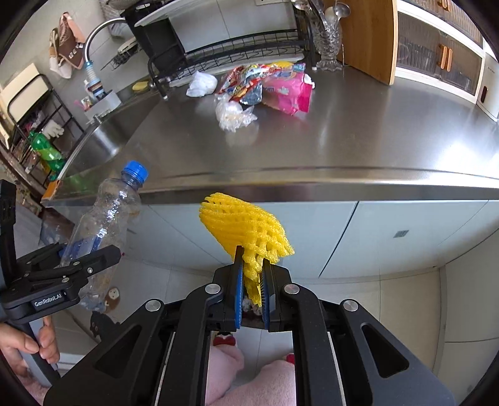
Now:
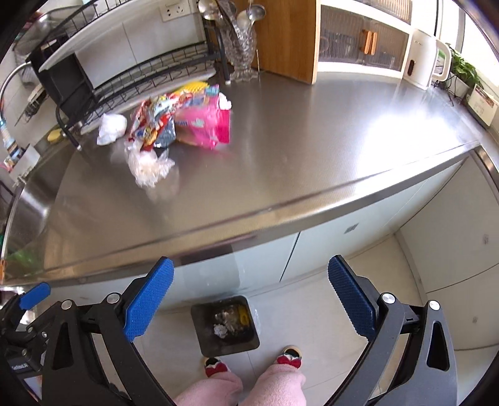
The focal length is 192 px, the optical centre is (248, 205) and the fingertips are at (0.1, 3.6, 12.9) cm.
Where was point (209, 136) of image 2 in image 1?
[291, 103]
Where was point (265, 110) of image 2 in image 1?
[344, 98]
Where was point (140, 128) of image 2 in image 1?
[230, 87]
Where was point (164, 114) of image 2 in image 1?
[255, 78]
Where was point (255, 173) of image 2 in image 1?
[325, 141]
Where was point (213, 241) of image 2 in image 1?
[274, 182]
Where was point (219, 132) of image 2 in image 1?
[300, 101]
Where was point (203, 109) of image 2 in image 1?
[290, 81]
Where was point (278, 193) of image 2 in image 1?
[341, 159]
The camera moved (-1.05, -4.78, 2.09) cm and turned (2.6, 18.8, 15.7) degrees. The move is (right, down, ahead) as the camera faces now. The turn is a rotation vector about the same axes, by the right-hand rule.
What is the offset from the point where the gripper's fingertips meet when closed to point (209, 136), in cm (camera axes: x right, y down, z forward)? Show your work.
Match in image 1: (291, 103)
Lens distortion: too large to triangulate
Depth ≈ 23.1 cm
Right of the camera ≈ -5.0 cm
Down from the camera ≈ -8.8 cm
Offset = (right, down, depth) - fingertips = (-5.0, -8.8, 23.1) - (0.1, 3.6, 12.9) = (-5.1, -12.4, 10.2) cm
Between the fingers? no
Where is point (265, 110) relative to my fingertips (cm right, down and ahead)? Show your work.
Match in image 1: (344, 98)
Lens distortion: too large to triangulate
Depth ≈ 28.1 cm
Right of the camera ≈ 2.6 cm
Down from the camera ≈ -15.3 cm
Offset = (right, down, depth) - fingertips = (2.6, -15.3, 28.1) - (0.1, 3.6, 12.9) = (2.5, -18.9, 15.2) cm
Between the fingers? no
